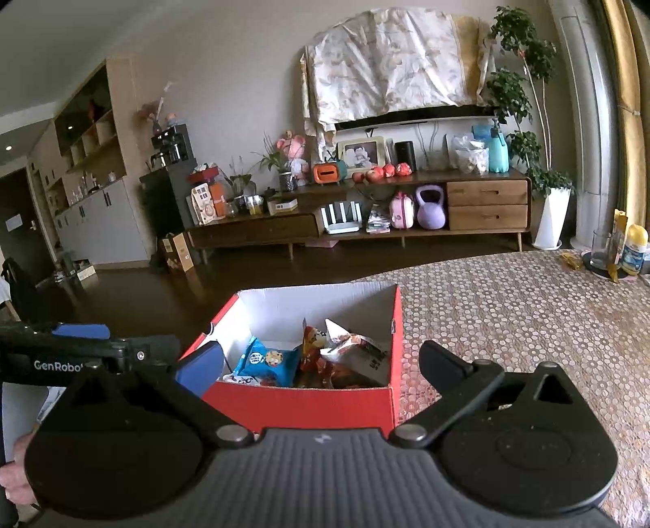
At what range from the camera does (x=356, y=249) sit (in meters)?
2.11

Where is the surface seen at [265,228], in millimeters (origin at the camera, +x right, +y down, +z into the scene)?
(-406, -313, 2151)

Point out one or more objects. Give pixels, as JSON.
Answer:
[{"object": "glass", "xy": [600, 249]}]

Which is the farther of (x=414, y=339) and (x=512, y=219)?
(x=512, y=219)

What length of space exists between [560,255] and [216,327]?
2.585ft

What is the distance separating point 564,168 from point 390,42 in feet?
4.38

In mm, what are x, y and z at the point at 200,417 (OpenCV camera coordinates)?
(-28, 34, 60)

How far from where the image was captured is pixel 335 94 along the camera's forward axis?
5.841ft

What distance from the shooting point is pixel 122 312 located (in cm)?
199.5

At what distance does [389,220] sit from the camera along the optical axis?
185.6cm

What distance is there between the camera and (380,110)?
172.5 centimetres

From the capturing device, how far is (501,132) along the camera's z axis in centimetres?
143.0

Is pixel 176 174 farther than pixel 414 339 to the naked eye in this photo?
Yes

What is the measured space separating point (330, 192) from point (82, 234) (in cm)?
350.1

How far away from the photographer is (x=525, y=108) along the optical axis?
4.220ft

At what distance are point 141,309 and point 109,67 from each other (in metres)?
2.46

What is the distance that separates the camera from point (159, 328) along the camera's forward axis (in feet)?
5.57

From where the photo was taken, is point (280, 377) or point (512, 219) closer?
point (280, 377)
